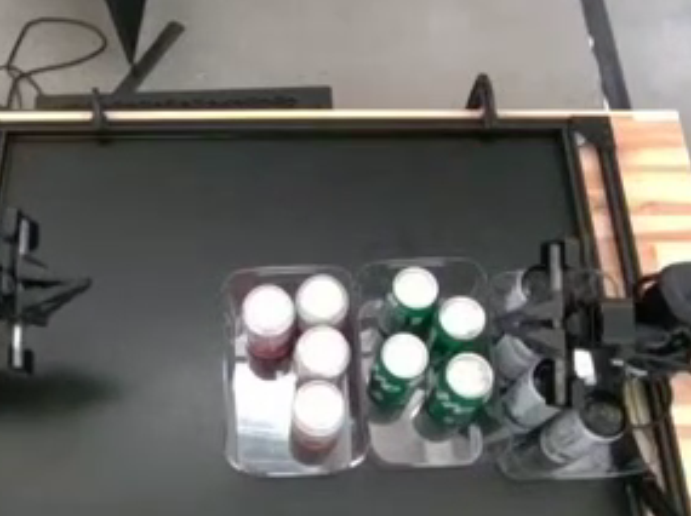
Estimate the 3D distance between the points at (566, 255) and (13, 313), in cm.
59.1
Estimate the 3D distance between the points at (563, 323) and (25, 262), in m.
0.588
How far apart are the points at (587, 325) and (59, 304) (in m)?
0.570
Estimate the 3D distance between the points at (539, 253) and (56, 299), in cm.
53.7
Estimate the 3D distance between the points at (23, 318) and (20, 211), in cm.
12.3
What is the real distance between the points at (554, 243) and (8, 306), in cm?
59.5
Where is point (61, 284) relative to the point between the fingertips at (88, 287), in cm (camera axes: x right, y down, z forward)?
-2.8, -0.3, -0.3
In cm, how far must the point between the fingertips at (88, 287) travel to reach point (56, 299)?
3.6
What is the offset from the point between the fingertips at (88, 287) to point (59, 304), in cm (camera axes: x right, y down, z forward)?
-3.4, 1.9, 0.8
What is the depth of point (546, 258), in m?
0.871
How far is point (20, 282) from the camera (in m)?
0.853
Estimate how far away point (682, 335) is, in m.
0.853
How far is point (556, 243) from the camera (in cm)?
84.1
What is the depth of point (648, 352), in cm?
90.4
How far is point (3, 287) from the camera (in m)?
0.857
